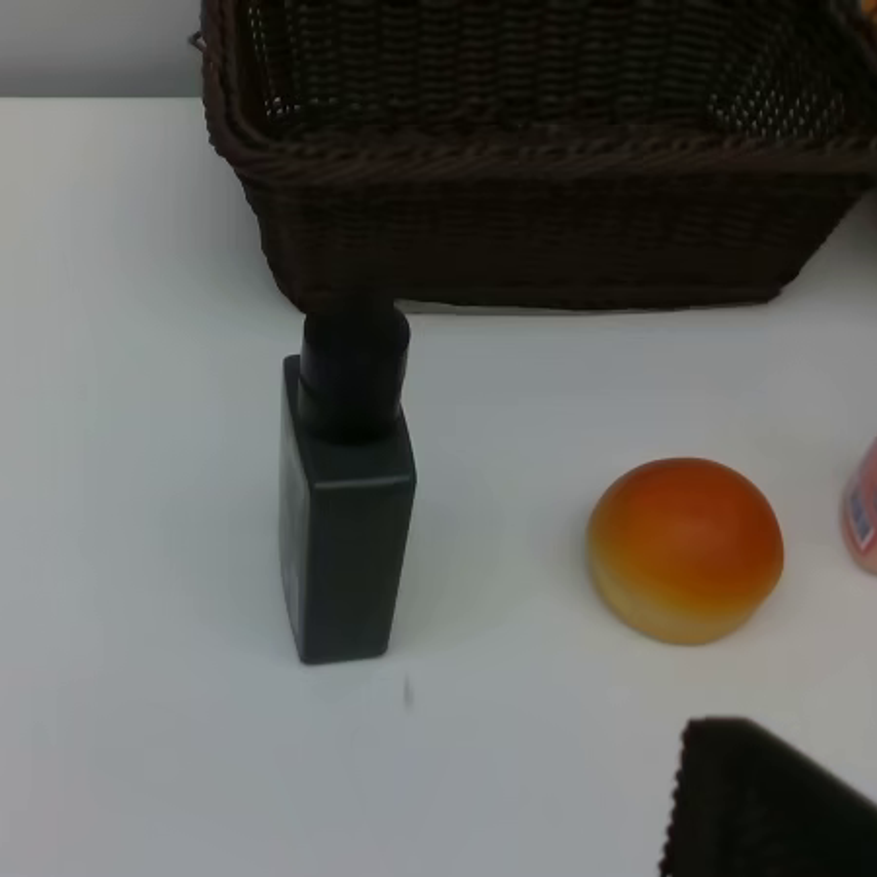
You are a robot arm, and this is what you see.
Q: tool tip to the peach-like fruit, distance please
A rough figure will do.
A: Roughly 319 mm.
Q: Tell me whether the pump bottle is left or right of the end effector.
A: Right, no doubt.
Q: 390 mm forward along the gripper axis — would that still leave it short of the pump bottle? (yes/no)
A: no
